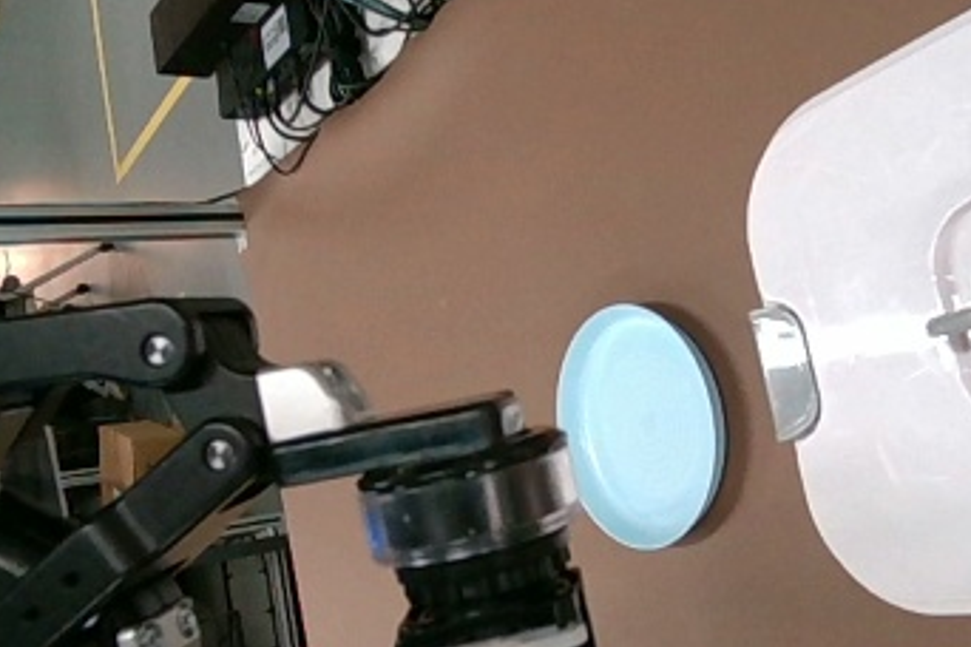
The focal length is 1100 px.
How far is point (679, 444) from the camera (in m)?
0.791
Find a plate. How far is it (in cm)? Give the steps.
Pixel: (637, 387)
Opposite edges: (610, 306), (676, 541)
Span in pixels = √((676 − 610)² + (541 − 306)²) = 244 px
Actual span ≈ 18.2 cm
Depth = focal length × actual span ÷ span in pixels = 1100 × 18.2 ÷ 244 = 82.0 cm
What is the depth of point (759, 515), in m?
0.751
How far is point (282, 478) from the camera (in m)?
0.175
